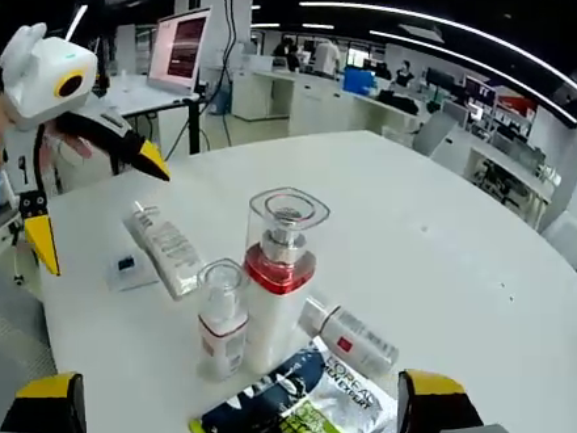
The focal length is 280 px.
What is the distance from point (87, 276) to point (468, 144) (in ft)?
7.805

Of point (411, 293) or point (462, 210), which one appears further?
point (462, 210)

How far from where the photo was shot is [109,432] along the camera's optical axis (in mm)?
138

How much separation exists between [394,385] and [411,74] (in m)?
5.879

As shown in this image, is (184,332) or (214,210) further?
(214,210)

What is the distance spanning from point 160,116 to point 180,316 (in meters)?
1.903

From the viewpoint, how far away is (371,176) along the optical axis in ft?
2.222

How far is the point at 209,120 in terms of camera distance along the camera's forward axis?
11.168 feet

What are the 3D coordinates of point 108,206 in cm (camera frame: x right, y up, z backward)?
(-30.5, 2.6, -40.4)

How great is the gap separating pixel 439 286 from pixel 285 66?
407.4cm

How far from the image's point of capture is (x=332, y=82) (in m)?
2.885

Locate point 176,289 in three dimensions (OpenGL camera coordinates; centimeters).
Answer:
(-12.3, -7.9, -28.1)

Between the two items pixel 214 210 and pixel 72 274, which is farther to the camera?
pixel 214 210

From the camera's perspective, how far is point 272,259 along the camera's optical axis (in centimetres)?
15.7

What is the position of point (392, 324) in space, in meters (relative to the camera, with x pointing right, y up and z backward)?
(0.129, -0.123, -0.297)

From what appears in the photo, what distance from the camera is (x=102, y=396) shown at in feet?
0.534

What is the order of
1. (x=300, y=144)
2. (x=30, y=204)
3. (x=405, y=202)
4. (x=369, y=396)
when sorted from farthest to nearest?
(x=300, y=144) > (x=405, y=202) > (x=369, y=396) > (x=30, y=204)

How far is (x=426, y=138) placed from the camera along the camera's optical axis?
6.005 ft

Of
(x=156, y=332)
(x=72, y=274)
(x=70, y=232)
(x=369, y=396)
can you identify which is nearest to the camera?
(x=369, y=396)

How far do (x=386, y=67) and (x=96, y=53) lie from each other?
5436 mm

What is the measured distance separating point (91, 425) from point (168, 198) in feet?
1.240

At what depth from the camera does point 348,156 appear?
2.531 feet

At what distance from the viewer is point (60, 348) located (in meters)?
0.185
